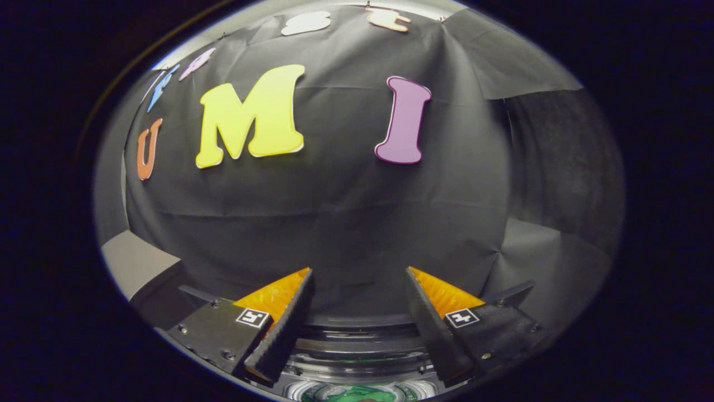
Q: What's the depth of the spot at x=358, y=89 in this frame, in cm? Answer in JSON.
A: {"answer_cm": 37.8}
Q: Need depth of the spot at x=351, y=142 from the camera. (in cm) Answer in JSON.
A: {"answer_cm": 42.6}
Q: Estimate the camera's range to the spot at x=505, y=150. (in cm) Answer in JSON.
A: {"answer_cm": 39.6}
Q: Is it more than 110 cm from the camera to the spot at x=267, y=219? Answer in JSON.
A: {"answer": false}
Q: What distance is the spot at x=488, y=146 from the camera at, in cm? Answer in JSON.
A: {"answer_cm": 41.7}
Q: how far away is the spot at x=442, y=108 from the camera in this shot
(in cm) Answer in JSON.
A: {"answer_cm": 43.5}
